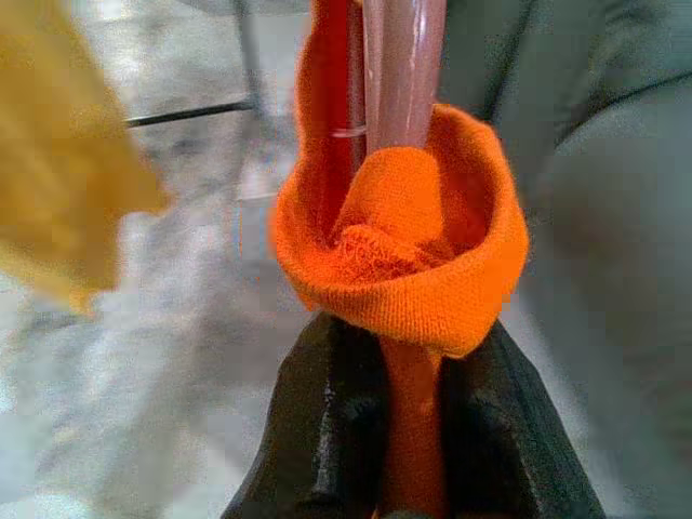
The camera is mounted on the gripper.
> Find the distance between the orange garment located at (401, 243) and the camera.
Around 6.7 cm.
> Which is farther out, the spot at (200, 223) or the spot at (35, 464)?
The spot at (200, 223).
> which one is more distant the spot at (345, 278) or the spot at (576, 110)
The spot at (576, 110).
